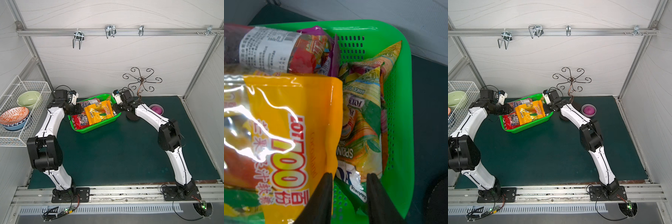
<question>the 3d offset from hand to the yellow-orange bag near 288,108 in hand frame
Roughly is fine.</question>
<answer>left: 2 inches, up: 2 inches and forward: 1 inch</answer>
